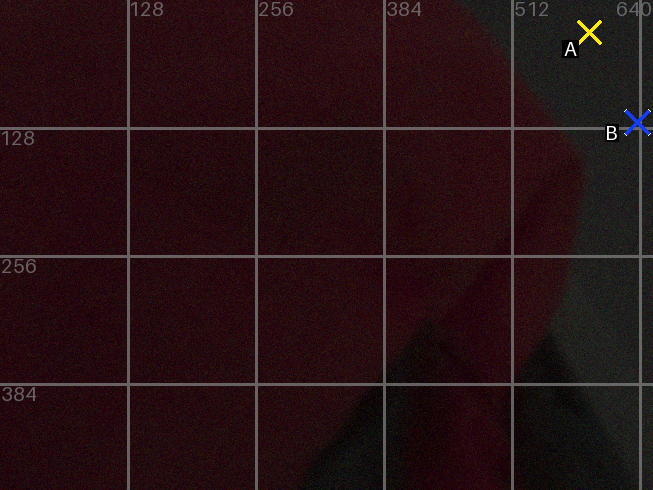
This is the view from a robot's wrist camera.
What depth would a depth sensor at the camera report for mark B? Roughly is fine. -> 61 cm
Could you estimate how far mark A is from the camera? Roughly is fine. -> 67 cm
